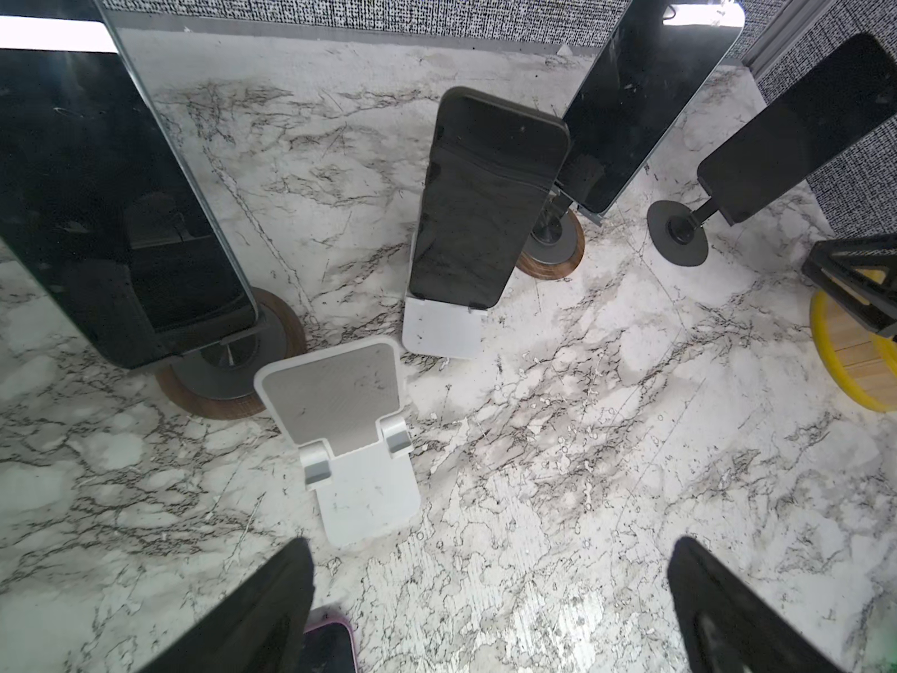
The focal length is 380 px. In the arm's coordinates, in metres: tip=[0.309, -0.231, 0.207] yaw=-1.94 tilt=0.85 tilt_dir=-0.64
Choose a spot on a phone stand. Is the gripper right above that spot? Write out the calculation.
Phone stand: at (329, 393)
Spot straight below the gripper: (407, 514)
Gap right in the picture ~ -0.052 m
Gap up in the picture ~ 0.059 m
Picture right, in the arm's axes = (cos(yaw), sin(yaw)) = (cos(-1.94), sin(-1.94)) = (-0.361, -0.933)
Picture up, in the arm's axes = (-sin(yaw), cos(yaw)) = (0.933, -0.361)
Move = gap right * picture right + gap up * picture up = -0.052 * (-0.361, -0.933) + 0.059 * (0.933, -0.361) = (0.074, 0.027) m
New position = tip + move = (0.309, -0.231) + (0.074, 0.027) = (0.383, -0.204) m
Length of the move = sqrt(0.074**2 + 0.027**2) = 0.079 m
Lined up (within 0.02 m)? 0.079 >= 0.02, so no
